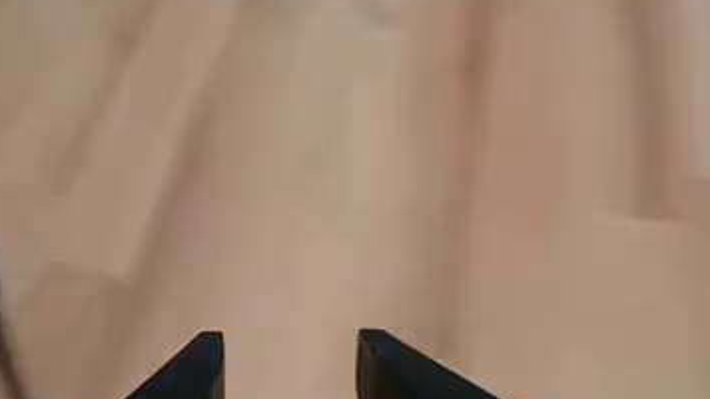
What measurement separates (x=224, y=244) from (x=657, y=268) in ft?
0.591

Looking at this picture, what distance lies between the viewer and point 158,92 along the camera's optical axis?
0.330 m

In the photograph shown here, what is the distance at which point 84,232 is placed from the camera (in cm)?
28.1

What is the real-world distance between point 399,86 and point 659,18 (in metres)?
0.141

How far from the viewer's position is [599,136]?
32.7 centimetres

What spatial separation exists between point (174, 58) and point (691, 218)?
25.6 centimetres

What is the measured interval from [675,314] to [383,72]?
0.170 m

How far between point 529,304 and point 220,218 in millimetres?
136

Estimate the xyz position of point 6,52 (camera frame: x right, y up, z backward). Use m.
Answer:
(-0.196, 0.084, -0.341)

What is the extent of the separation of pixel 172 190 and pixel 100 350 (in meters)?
0.083

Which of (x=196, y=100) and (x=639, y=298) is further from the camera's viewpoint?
(x=196, y=100)

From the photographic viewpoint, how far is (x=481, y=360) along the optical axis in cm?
26.1

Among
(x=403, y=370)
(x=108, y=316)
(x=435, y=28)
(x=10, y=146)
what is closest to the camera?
(x=403, y=370)

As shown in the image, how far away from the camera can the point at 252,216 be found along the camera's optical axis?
11.47 inches

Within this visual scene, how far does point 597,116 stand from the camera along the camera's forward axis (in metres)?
0.334

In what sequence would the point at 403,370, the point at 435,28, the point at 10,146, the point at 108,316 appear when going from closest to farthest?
the point at 403,370 < the point at 108,316 < the point at 10,146 < the point at 435,28

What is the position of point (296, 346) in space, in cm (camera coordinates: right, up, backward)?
(-2.4, -5.9, -25.9)

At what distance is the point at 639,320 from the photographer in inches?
10.87

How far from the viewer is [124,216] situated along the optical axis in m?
0.287

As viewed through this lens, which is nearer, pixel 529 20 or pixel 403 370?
pixel 403 370

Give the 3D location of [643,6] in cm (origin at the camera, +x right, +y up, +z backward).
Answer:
(14.7, 10.0, -37.7)

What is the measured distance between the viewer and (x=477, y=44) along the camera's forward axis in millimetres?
357
